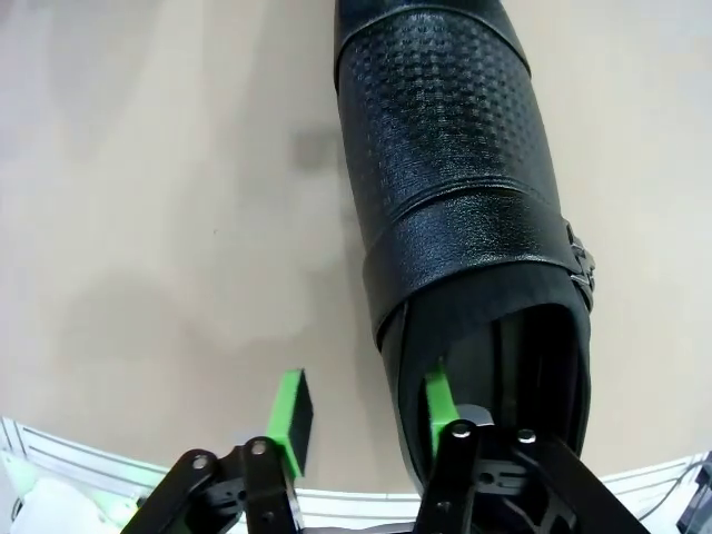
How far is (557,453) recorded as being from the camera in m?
0.09

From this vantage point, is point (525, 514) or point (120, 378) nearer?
point (525, 514)

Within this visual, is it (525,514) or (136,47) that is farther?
(136,47)

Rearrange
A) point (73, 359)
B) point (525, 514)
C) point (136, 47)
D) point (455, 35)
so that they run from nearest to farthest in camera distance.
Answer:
1. point (525, 514)
2. point (455, 35)
3. point (136, 47)
4. point (73, 359)

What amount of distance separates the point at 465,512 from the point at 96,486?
520mm

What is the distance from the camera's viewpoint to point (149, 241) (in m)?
0.18

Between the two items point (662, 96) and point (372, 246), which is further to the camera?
point (662, 96)

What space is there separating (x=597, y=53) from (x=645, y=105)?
41 mm

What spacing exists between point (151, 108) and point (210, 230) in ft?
0.23

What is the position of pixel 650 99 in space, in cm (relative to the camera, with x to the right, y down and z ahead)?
(16.5, -10.0, 17.3)

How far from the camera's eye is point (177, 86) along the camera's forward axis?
0.537 feet

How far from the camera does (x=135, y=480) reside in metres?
0.38

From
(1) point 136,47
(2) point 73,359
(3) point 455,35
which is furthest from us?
(2) point 73,359

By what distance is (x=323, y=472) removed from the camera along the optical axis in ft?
0.71

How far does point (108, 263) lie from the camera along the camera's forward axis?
18.3 cm

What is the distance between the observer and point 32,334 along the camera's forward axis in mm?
190

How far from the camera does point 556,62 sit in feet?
0.55

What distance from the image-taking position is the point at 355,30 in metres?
0.13

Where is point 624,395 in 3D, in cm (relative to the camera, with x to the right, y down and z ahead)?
(17.3, 8.0, 21.8)

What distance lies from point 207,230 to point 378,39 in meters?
0.12

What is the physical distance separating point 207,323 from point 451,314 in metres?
0.14

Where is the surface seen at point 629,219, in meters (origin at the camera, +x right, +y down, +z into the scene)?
(0.149, -0.030, 0.189)

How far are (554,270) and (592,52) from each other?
5.88 inches
